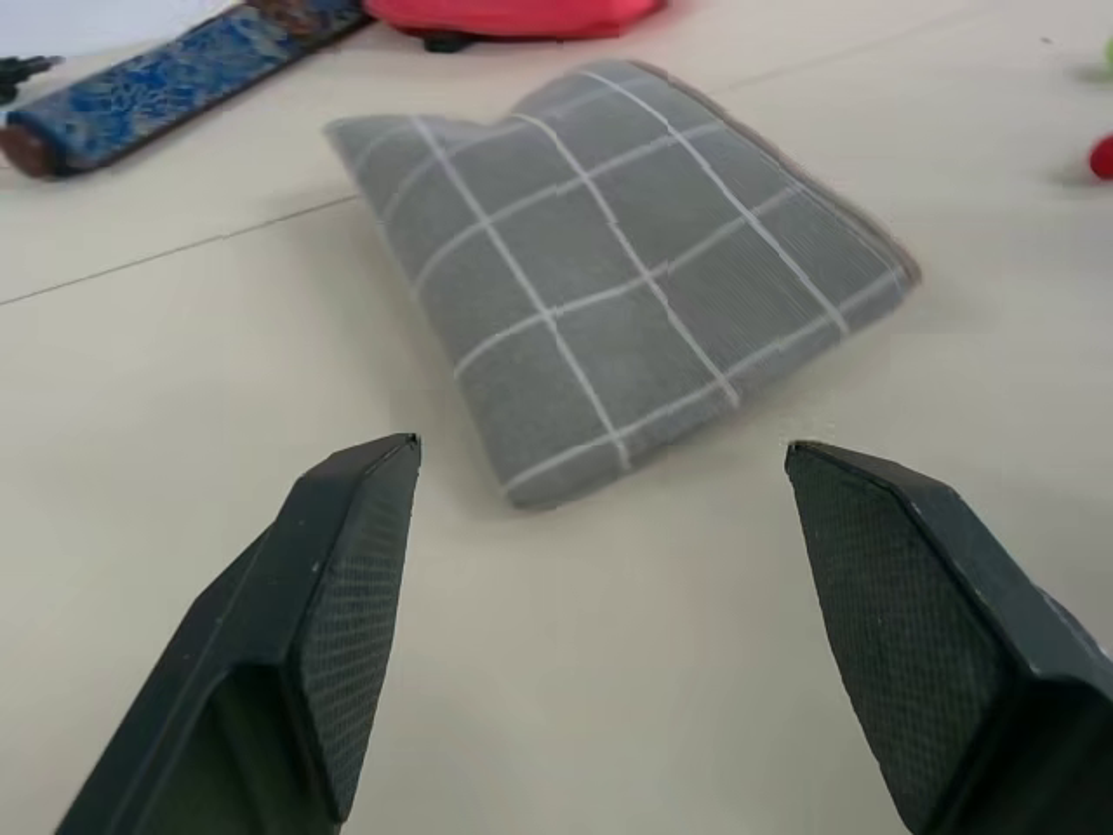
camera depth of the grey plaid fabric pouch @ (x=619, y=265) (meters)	0.204
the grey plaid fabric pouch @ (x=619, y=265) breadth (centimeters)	12.9
